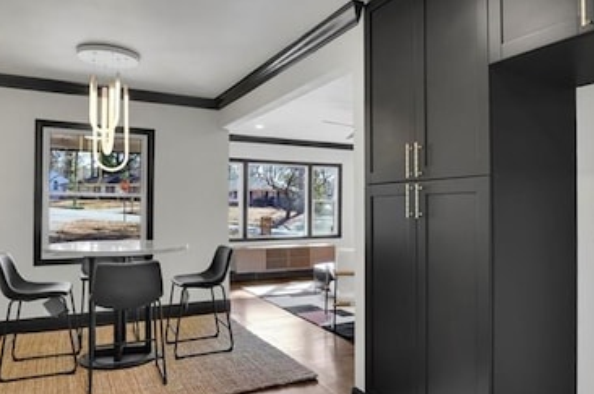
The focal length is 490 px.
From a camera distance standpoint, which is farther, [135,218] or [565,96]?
[135,218]

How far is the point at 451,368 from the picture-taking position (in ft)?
7.33

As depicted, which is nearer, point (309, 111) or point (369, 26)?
point (369, 26)

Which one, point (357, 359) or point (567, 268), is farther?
point (357, 359)

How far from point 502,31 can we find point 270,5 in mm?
1597

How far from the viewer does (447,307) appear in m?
2.28

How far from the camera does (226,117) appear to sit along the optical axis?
5.73m

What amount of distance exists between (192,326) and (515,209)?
396 centimetres

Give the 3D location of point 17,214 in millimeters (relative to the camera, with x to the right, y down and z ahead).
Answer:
(-2722, 184, 5123)

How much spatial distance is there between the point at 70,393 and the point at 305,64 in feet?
9.32

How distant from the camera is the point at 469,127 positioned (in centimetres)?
216

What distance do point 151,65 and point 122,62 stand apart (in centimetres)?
27

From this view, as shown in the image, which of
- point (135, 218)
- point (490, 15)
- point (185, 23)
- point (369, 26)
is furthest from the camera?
point (135, 218)

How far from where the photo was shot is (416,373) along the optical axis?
249cm

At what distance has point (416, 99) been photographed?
2.52m

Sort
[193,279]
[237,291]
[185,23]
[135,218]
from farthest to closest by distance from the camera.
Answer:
[237,291] → [135,218] → [193,279] → [185,23]

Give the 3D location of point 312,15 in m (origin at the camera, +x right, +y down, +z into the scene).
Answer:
(0.11, -1.18, 3.25)

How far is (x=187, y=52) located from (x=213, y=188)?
2.10 metres

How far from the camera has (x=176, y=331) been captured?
4756 mm

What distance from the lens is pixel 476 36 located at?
2145 mm

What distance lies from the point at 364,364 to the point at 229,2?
237 centimetres

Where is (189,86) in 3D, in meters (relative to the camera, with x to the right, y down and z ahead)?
(-1.12, -1.16, 5.39)

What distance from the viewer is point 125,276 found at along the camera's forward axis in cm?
352
